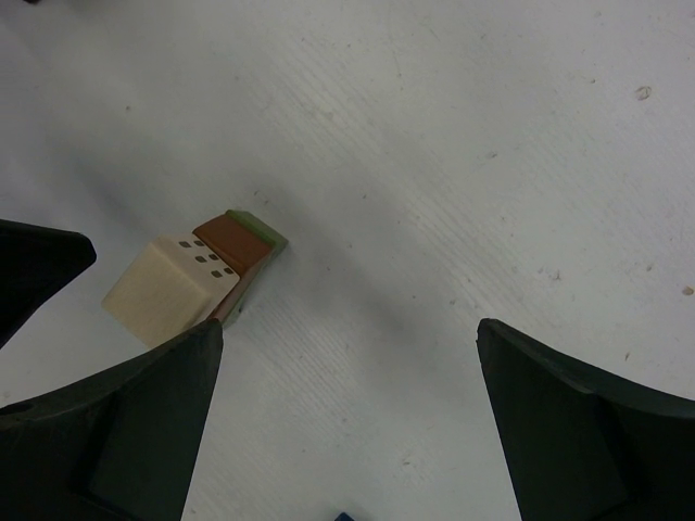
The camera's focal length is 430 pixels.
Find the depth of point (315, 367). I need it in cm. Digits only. 24.4
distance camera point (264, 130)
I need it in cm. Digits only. 23.5
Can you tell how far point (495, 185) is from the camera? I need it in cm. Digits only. 22.8
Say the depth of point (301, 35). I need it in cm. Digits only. 23.0
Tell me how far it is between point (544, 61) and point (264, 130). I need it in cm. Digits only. 15.3
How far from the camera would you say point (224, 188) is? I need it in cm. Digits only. 23.9
